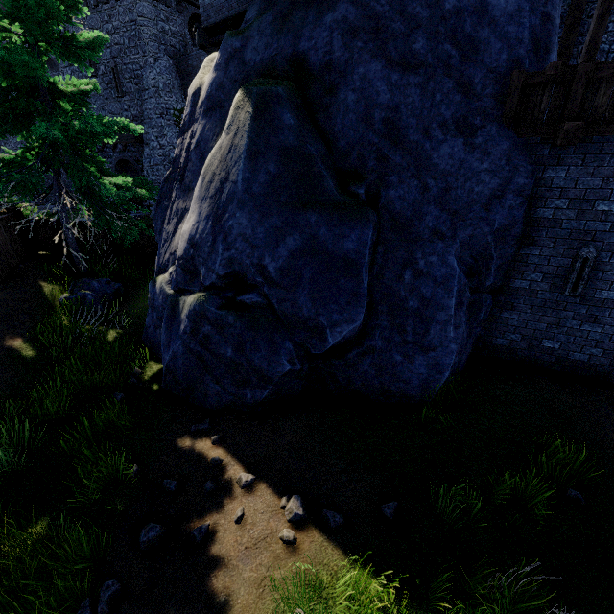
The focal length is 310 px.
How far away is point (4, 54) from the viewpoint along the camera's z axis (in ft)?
23.1

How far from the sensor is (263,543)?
394cm

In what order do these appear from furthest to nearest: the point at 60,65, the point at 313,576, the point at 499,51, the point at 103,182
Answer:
the point at 60,65
the point at 103,182
the point at 499,51
the point at 313,576

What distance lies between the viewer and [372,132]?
602 cm

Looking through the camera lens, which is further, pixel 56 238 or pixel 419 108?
pixel 56 238

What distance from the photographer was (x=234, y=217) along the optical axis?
221 inches

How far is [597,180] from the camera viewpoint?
5.57m

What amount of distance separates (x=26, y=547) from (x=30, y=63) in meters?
10.0

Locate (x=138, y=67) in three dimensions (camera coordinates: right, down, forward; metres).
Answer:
(-11.31, -16.08, 20.62)

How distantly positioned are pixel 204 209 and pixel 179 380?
364 centimetres

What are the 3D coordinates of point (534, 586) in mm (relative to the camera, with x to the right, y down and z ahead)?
(2374, 2914, 3199)

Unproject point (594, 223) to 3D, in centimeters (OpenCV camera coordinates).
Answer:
(545, -159, 582)

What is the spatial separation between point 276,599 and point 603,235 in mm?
7943

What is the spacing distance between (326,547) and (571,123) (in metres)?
7.41

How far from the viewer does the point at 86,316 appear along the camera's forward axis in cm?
907

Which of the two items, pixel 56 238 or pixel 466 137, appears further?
pixel 56 238

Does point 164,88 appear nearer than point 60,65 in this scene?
Yes

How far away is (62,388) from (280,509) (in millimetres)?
5352

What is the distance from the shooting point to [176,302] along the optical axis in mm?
6859

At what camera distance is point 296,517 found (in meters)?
4.14

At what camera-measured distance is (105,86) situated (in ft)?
73.3

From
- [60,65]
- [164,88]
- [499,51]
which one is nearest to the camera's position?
[499,51]

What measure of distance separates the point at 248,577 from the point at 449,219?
6.36 m
